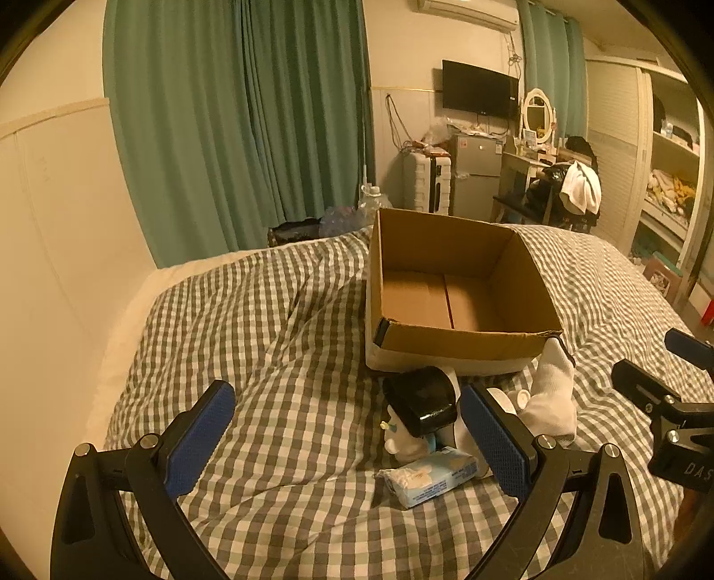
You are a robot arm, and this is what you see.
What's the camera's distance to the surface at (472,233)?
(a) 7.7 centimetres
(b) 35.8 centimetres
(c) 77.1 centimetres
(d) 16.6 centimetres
(b)
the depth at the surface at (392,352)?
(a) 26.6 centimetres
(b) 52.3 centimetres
(a)
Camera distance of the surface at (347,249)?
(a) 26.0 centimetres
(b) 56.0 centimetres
(b)
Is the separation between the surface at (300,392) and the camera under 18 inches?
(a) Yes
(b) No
(a)
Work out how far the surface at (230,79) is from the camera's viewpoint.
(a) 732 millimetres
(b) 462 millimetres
(a)
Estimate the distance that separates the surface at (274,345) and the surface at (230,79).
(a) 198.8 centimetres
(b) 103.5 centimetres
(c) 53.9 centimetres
(b)
